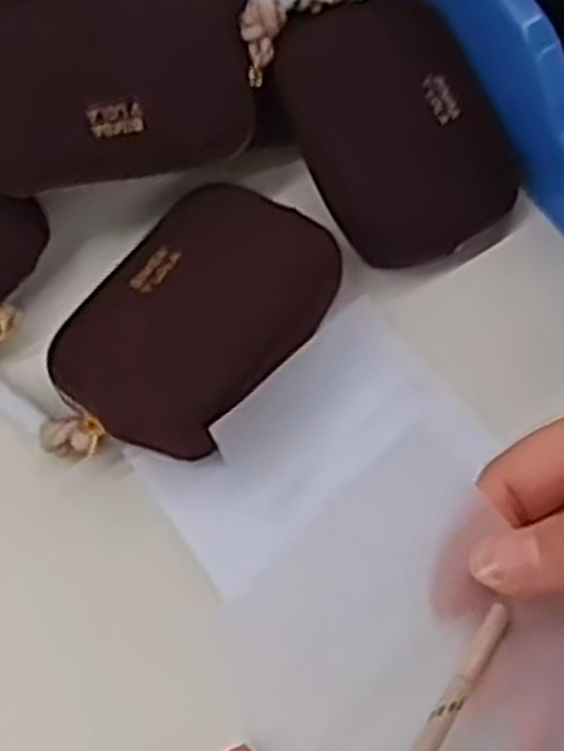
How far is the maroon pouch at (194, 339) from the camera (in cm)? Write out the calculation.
Opposite edges: (293, 209), (104, 431)
Actual span ≈ 11.8 cm
Span in pixels = √((293 - 104)² + (431 - 209)²) = 292 px
Focal length ≈ 990 px
Depth = focal length · actual span / span in pixels = 990 · 11.8 / 292 = 40.0 cm
